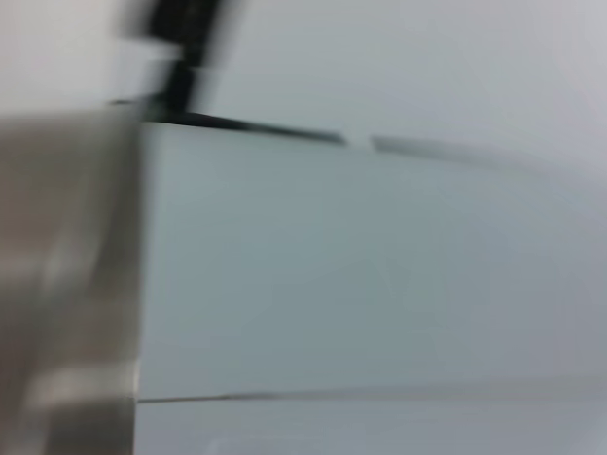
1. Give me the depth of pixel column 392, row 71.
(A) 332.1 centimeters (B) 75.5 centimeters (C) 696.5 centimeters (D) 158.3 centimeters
(B)
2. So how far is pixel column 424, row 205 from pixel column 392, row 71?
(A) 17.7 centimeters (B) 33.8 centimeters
(A)
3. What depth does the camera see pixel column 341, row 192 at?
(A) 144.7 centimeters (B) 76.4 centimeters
(B)
